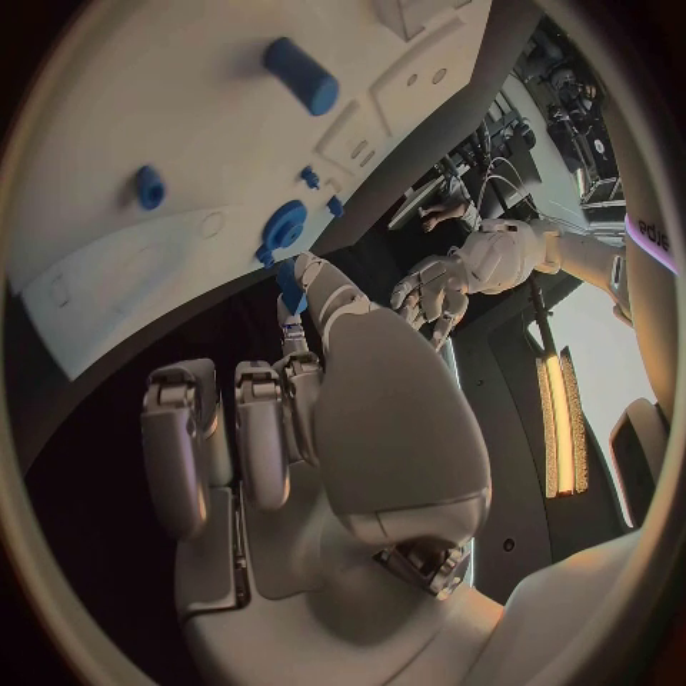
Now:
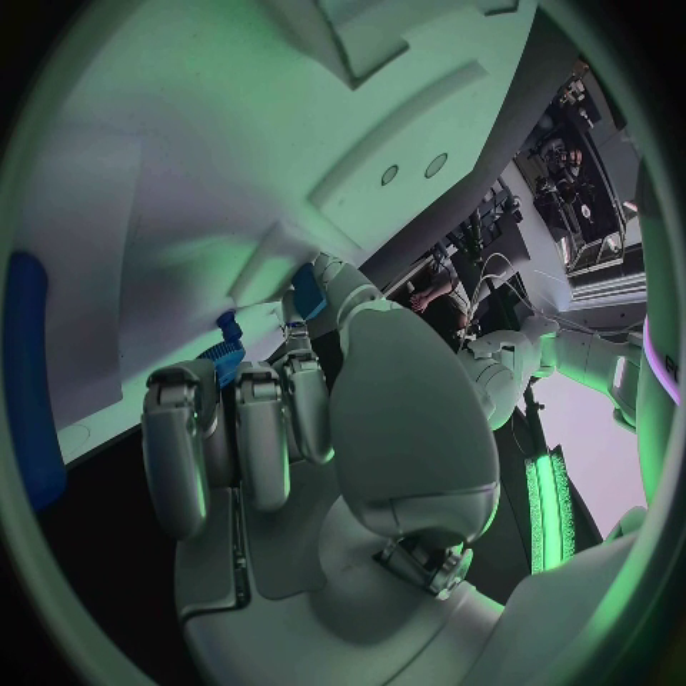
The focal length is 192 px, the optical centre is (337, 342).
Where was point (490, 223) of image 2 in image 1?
[501, 143]
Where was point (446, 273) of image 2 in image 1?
[458, 195]
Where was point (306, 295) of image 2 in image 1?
moved
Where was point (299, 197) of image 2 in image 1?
[366, 88]
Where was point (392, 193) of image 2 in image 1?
[412, 93]
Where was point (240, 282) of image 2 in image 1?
[327, 136]
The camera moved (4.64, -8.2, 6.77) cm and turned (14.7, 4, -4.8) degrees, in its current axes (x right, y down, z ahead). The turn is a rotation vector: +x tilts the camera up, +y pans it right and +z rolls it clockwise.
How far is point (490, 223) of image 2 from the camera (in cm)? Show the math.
In image 1: (501, 143)
Lens distortion: too large to triangulate
Depth ≈ 96.4 cm
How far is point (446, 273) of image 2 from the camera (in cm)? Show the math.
In image 1: (458, 195)
Lens distortion: too large to triangulate
Depth ≈ 137.0 cm
